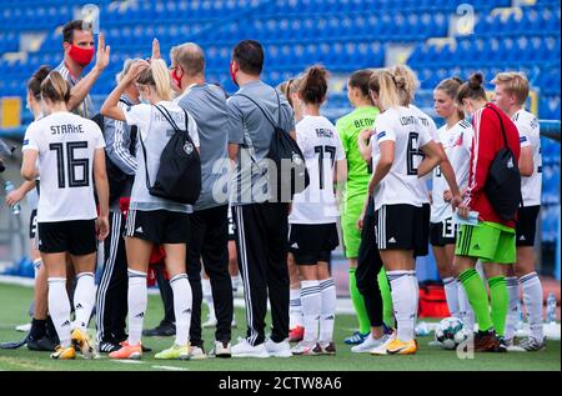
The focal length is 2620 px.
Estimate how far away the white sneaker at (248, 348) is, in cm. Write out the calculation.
Edge pixels: (231, 349), (267, 350)
Physical size across the view ≈ 22.7 cm
Size in pixels = √((267 − 231)² + (350 − 349)²) = 36 px
Distance = focal length × physical size / size in pixels = 2620 × 22.7 / 36 = 1652.1 cm
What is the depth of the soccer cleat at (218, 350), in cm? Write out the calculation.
Edge pixels: (209, 352), (231, 352)
Physical size across the view ≈ 13.3 cm
Size in pixels = 231 − 209 = 22 px
Distance = focal length × physical size / size in pixels = 2620 × 13.3 / 22 = 1583.9 cm
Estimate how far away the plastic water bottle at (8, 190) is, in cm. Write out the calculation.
Edge pixels: (7, 180), (18, 214)
Physical size across the view ≈ 25.8 cm
Size in pixels = √((18 − 7)² + (214 − 180)²) = 36 px
Distance = focal length × physical size / size in pixels = 2620 × 25.8 / 36 = 1877.7 cm
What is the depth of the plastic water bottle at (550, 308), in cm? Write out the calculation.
Edge pixels: (550, 293), (550, 322)
Physical size across the view ≈ 24.9 cm
Size in pixels = 322 − 293 = 29 px
Distance = focal length × physical size / size in pixels = 2620 × 24.9 / 29 = 2249.6 cm
